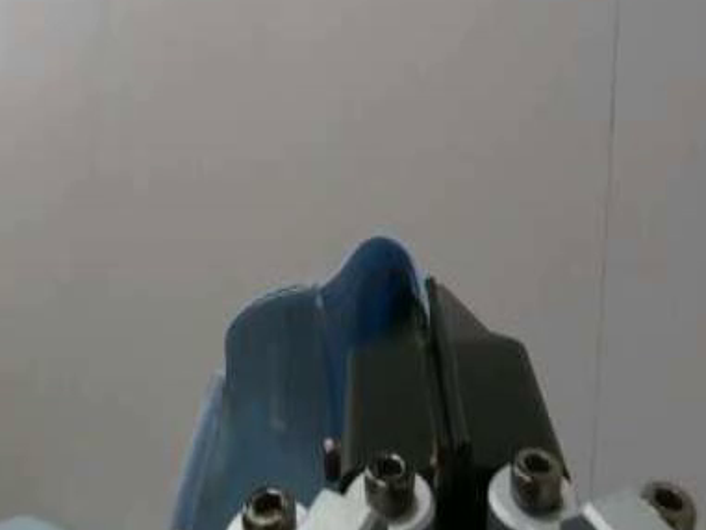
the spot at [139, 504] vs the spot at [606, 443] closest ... the spot at [606, 443]
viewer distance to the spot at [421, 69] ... 72.8 cm
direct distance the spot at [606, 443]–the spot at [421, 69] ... 38.9 cm
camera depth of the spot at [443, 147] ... 68.0 cm
